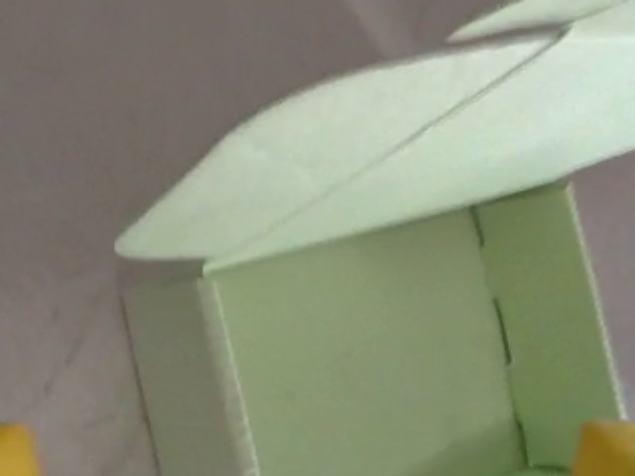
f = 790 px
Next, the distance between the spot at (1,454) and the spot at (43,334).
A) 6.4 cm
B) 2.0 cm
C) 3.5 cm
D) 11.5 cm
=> D)
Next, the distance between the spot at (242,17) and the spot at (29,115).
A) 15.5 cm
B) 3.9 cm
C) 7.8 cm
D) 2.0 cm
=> C)
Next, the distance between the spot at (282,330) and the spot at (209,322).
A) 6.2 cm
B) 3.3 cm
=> A)
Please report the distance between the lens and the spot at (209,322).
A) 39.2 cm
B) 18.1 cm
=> B)
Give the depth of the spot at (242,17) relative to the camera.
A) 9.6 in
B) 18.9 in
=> A)
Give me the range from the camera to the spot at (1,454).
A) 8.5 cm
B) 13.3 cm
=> A)
